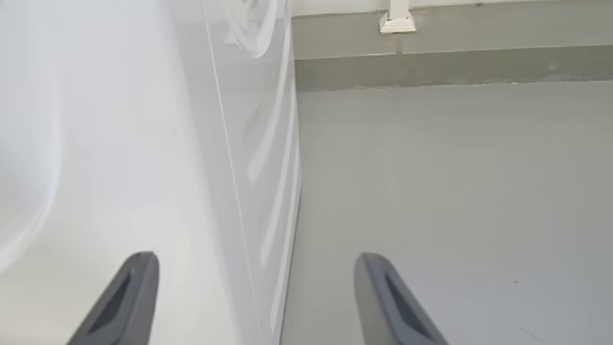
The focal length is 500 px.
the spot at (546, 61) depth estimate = 35.5 inches
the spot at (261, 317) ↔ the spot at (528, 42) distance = 28.8 inches
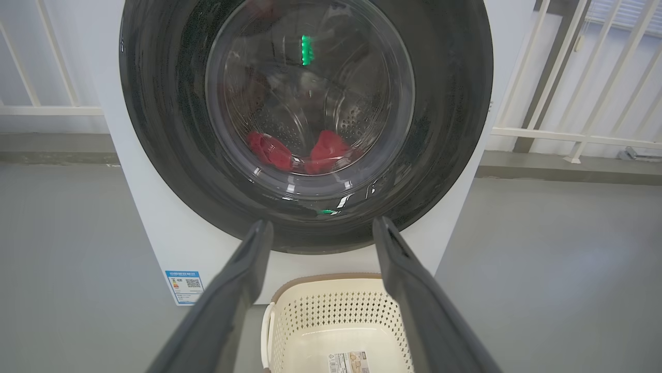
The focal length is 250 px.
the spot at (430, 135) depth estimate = 13.7 inches
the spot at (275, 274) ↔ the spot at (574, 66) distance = 59.2 inches
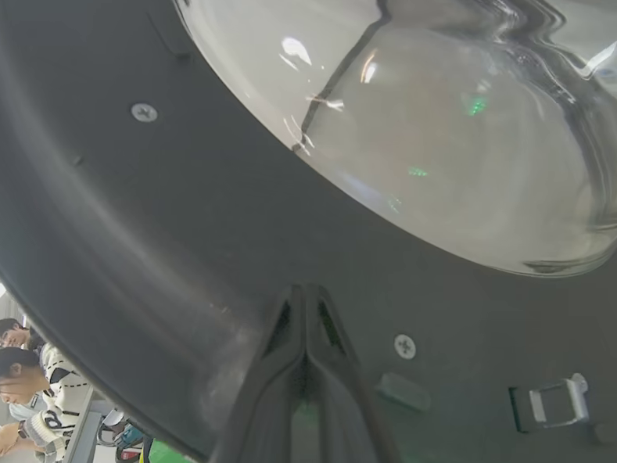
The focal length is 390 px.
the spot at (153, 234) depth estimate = 4.3 inches
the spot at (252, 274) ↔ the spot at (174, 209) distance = 1.2 inches
